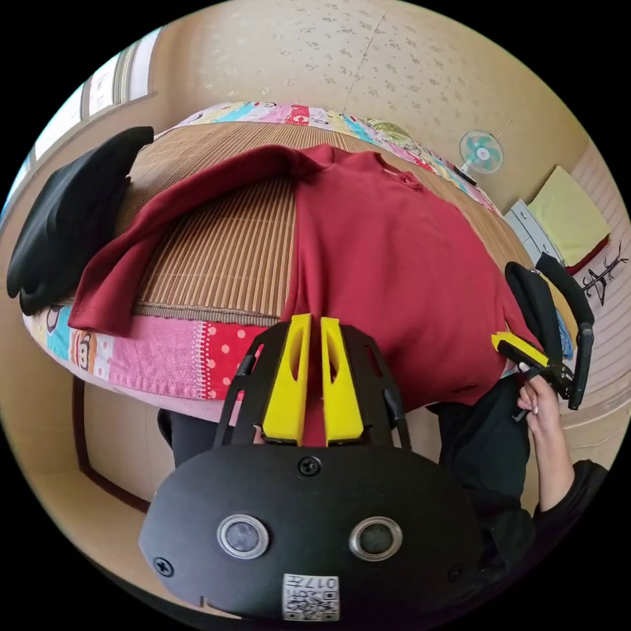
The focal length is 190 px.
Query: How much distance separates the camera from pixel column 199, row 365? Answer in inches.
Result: 6.7 in
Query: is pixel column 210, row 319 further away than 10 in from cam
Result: no
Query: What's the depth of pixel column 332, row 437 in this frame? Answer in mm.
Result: 60 mm
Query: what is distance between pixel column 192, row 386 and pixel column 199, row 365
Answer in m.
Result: 0.027 m
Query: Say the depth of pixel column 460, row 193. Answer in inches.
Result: 26.6 in
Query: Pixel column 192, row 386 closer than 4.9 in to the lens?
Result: no
